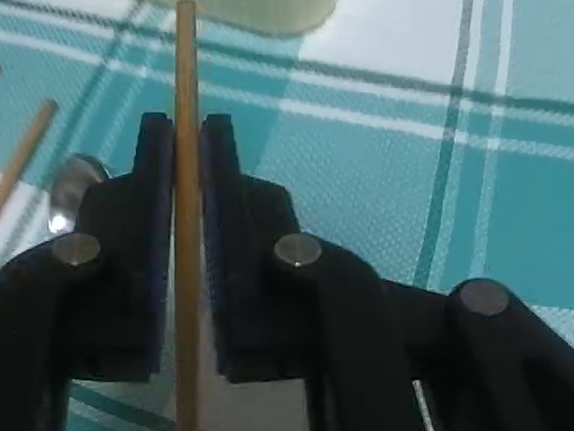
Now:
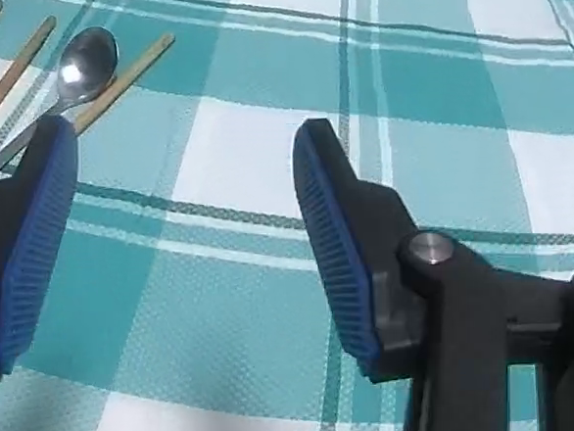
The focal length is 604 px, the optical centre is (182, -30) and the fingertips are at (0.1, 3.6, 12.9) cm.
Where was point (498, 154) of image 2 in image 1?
out of view
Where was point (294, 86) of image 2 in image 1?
[364, 232]
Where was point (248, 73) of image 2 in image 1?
[303, 206]
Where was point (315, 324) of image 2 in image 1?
out of view
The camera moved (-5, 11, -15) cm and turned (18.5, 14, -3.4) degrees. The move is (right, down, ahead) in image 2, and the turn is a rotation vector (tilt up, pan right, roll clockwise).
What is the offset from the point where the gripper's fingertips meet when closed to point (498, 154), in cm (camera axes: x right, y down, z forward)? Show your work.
In image 1: out of view, so can't triangulate
Depth by eye: about 28.1 cm
Right of the camera: about 17.0 cm
Down from the camera: about 9.9 cm
Offset = (right, down, depth) - fingertips = (17.0, 9.9, 28.1) - (0.1, 3.6, 12.9) = (16.9, 6.3, 15.2) cm
Between the fingers? no
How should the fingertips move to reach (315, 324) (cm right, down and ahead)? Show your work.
In image 1: out of view, so can't triangulate
Depth by eye: about 20.3 cm
Right of the camera: about 5.2 cm
Down from the camera: about 13.9 cm
Offset = (right, down, depth) - fingertips = (5.2, 13.9, 20.3) - (0.1, 3.6, 12.9) = (5.1, 10.3, 7.4) cm
Between the fingers? no
